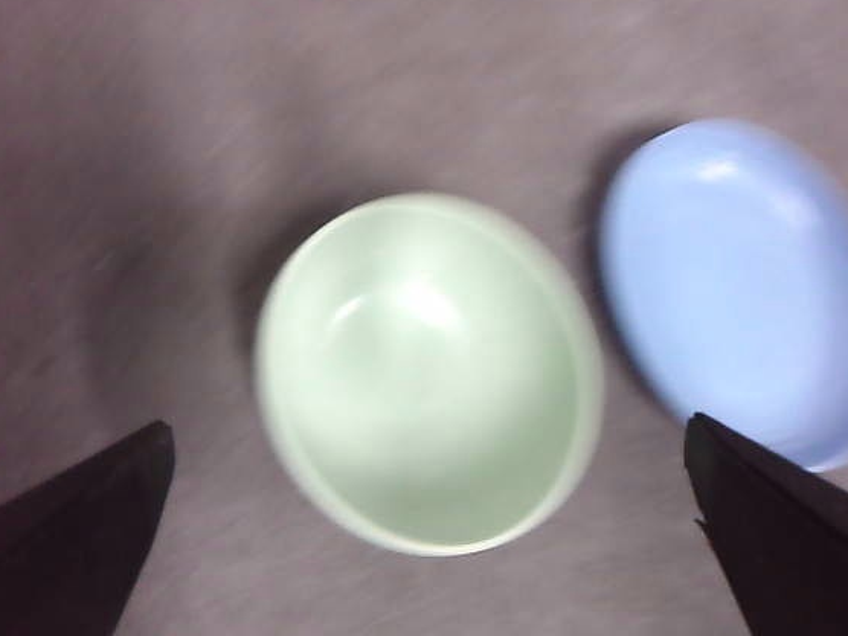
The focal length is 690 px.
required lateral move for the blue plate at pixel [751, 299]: right
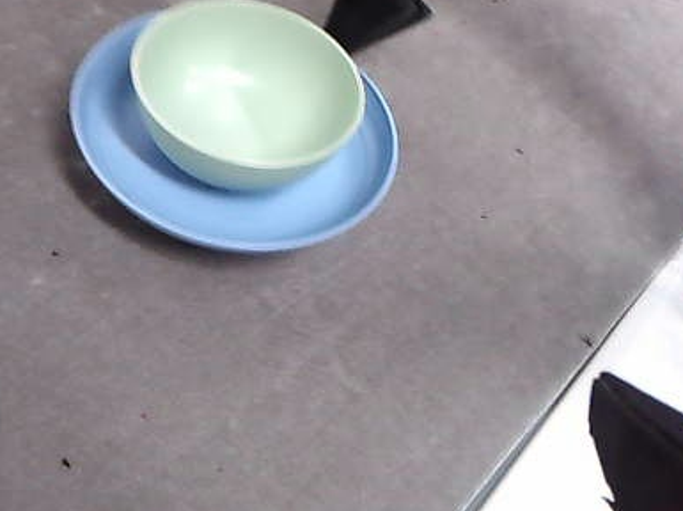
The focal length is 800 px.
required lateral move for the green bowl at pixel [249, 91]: left
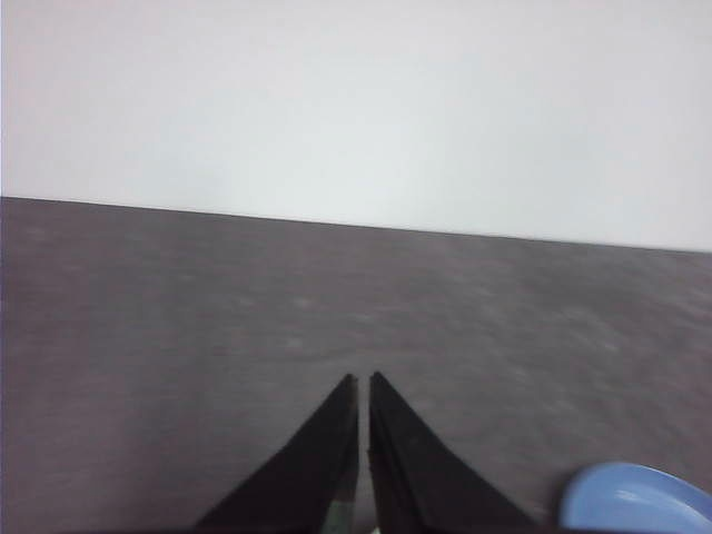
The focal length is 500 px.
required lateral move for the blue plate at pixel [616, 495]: right
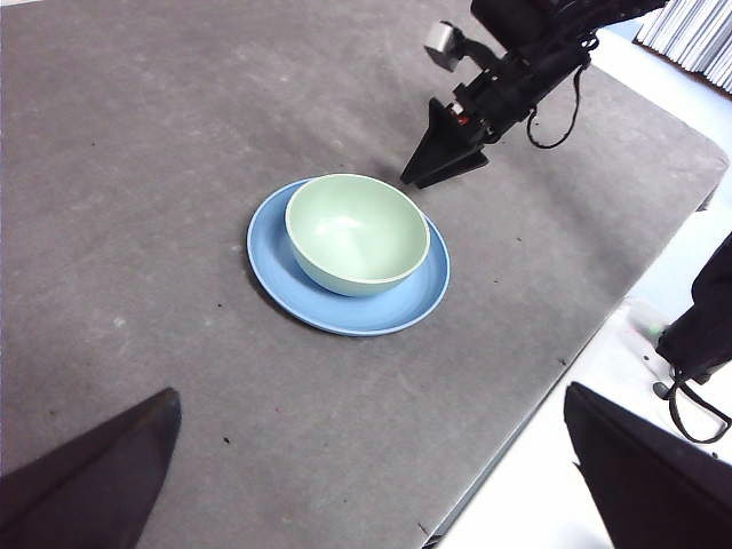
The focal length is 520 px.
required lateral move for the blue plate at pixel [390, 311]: right
